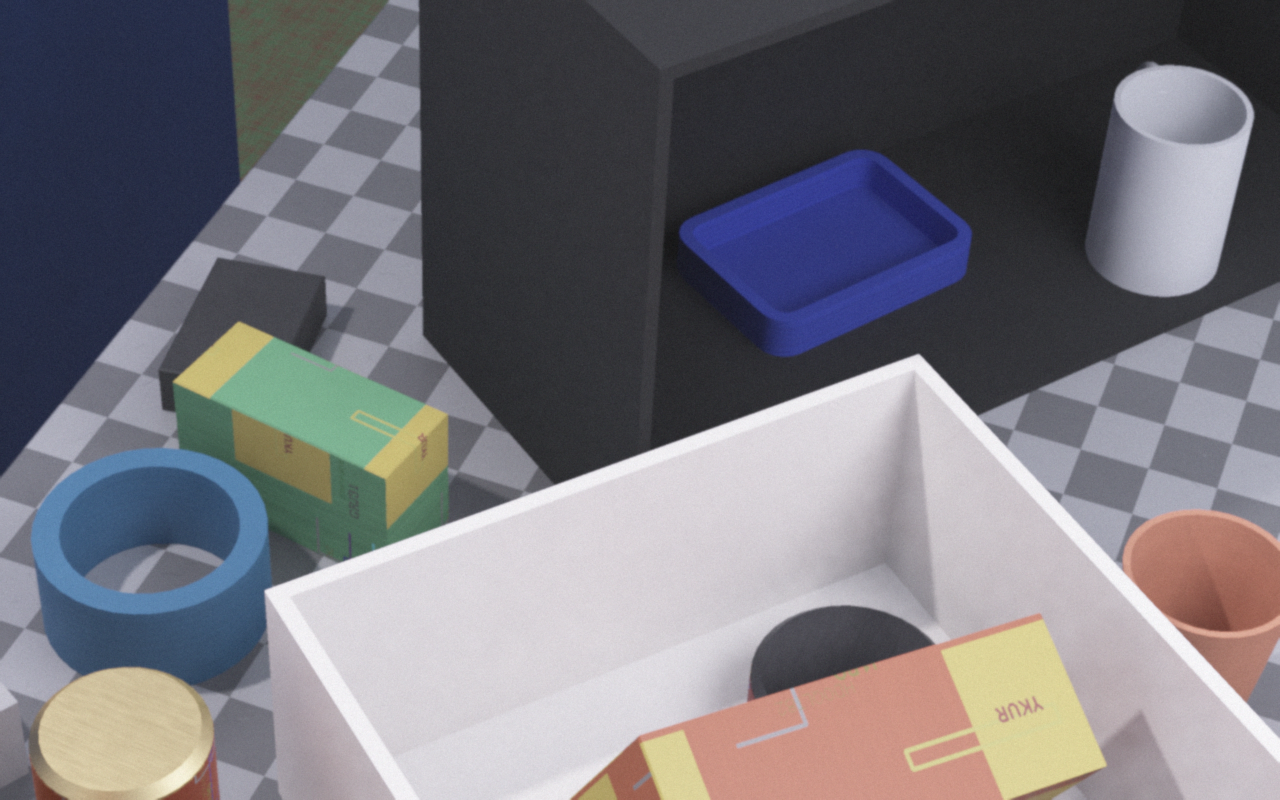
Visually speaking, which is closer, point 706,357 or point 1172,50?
point 706,357

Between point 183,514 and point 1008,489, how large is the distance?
365 mm

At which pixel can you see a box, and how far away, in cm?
(317, 443), 118.6 cm

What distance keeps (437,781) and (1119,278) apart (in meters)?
0.461

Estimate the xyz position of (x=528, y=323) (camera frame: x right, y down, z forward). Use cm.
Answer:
(-5.0, -3.4, 123.1)

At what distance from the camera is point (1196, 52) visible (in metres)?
1.536

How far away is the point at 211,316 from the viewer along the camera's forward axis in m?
1.306

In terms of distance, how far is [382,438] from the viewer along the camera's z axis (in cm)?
119.0

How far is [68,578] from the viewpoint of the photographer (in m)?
1.148

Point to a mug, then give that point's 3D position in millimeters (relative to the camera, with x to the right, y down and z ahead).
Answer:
(1167,183), at (255, -105, 1332)

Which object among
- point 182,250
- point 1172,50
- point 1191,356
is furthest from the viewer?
point 182,250

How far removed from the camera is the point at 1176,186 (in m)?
1.332

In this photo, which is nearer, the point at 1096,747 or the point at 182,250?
the point at 1096,747

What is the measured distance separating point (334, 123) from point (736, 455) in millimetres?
422

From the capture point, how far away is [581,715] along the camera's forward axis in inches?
45.83

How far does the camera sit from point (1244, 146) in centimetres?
133.6

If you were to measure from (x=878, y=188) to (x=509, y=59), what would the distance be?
32.2cm

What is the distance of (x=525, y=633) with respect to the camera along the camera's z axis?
1.136m

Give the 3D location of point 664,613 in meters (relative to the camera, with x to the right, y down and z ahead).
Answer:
(0.010, 0.091, 1.177)
